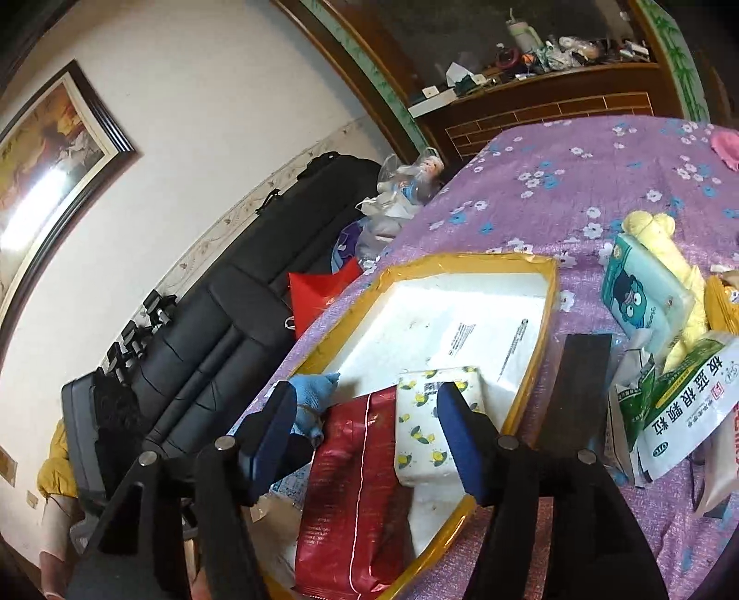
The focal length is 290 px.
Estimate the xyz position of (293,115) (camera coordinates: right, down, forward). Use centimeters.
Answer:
(-39.5, -105.7, 122.7)

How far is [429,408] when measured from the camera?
165 mm

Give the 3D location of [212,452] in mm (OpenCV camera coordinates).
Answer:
(-45, 41, 66)

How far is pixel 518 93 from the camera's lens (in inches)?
27.67

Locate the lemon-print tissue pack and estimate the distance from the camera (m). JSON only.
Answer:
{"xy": [425, 429], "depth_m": 0.156}

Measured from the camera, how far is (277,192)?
1211 mm

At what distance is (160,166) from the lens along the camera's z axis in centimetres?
91.2

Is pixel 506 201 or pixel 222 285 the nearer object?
pixel 506 201

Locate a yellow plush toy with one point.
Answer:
(669, 249)

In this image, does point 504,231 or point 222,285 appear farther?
point 222,285

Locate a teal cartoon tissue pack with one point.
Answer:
(647, 295)

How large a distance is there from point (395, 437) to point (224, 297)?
98.8 cm

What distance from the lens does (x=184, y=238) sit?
3.426ft

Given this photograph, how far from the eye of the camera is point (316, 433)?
190mm

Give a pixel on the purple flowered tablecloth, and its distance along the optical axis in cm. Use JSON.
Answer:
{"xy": [577, 184], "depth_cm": 25.6}

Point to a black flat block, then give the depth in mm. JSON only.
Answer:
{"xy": [577, 393], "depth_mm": 116}

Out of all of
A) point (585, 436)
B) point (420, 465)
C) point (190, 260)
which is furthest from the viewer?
point (190, 260)

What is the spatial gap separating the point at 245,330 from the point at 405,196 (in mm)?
783

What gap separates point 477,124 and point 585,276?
1.124 meters

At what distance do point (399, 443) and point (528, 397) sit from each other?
0.265 ft

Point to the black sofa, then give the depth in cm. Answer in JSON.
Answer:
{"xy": [208, 333], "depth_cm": 93.2}

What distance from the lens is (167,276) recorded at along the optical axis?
3.333 ft

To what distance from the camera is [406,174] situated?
42.91 inches
